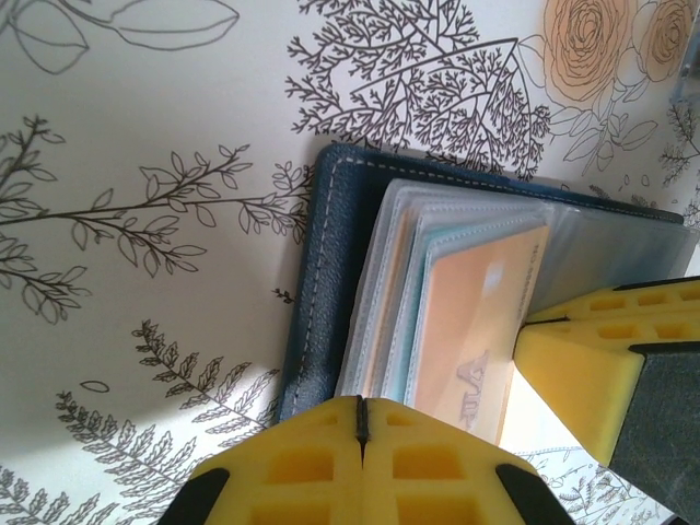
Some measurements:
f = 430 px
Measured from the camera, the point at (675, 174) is 6.7 inches away.
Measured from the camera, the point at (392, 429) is 3.0 inches away.
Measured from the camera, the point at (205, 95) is 3.0 inches away.
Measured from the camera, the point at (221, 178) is 3.3 inches away.
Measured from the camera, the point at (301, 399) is 4.3 inches away.
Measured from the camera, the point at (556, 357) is 4.9 inches away.
